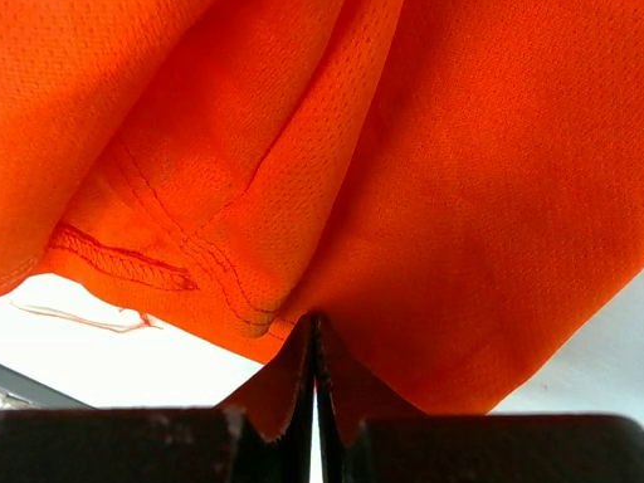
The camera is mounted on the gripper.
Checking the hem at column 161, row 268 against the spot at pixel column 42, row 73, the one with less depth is the spot at pixel column 42, row 73.
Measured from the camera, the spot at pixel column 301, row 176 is 112 millimeters away.
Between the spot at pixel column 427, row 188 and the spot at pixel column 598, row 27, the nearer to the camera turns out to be the spot at pixel column 598, row 27.
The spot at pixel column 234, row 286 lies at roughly 140 millimeters from the camera.
